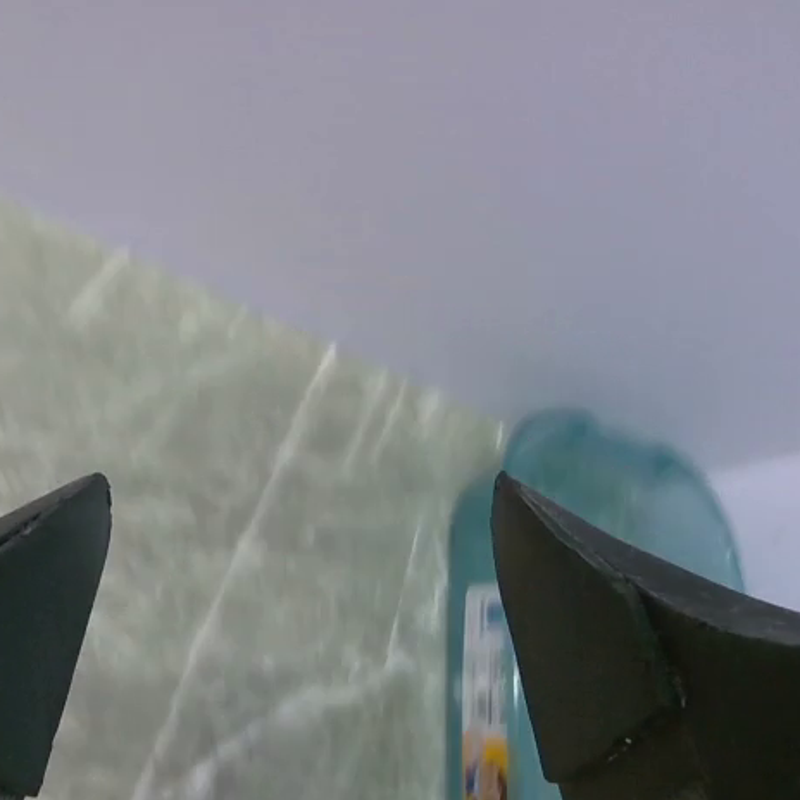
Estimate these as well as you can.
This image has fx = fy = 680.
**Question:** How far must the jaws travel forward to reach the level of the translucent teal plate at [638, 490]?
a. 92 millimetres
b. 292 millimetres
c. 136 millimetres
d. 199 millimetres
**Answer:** d. 199 millimetres

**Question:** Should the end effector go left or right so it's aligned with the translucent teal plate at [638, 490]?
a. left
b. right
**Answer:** b. right

